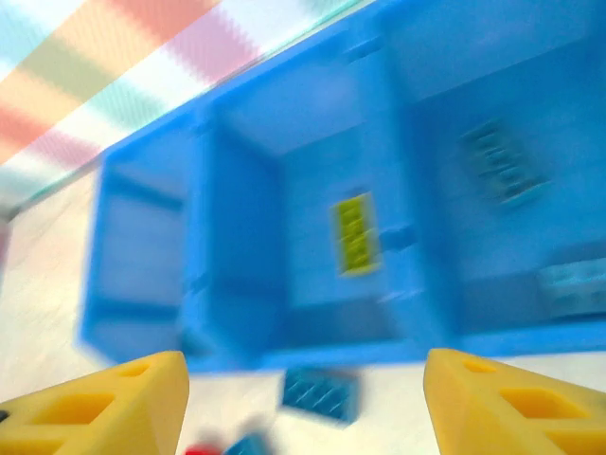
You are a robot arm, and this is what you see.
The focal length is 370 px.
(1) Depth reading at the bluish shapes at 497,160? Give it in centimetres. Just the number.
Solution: 29
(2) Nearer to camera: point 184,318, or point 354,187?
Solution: point 184,318
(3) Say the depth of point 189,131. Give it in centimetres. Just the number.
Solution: 33
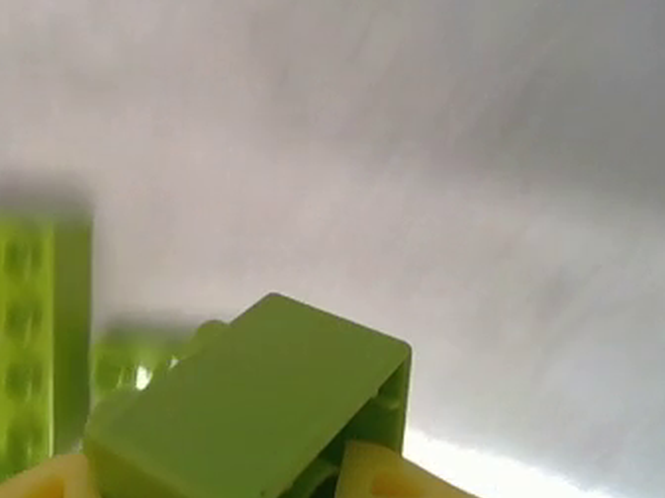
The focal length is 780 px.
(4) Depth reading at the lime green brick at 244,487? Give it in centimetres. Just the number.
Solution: 7
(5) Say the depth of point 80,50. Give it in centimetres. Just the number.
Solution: 19
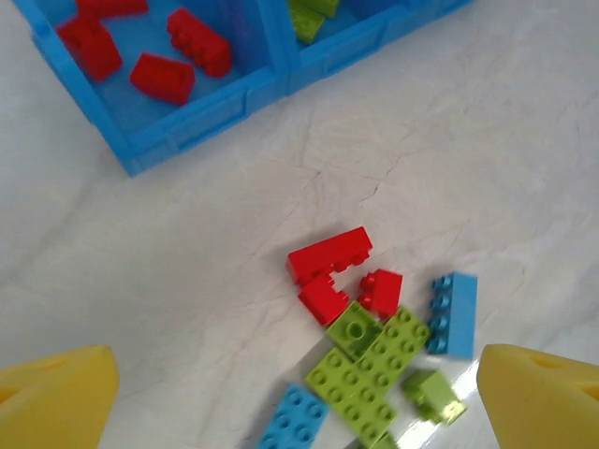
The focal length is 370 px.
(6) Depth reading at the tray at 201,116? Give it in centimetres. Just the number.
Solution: 28
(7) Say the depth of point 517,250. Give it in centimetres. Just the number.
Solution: 33
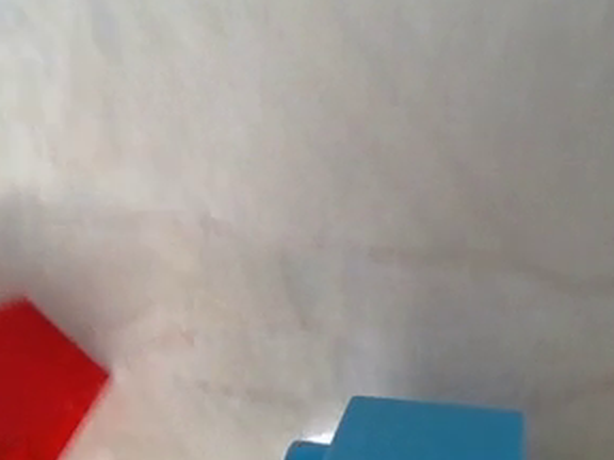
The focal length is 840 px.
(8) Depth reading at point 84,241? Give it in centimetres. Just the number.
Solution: 12
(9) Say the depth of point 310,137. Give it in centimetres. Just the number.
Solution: 10
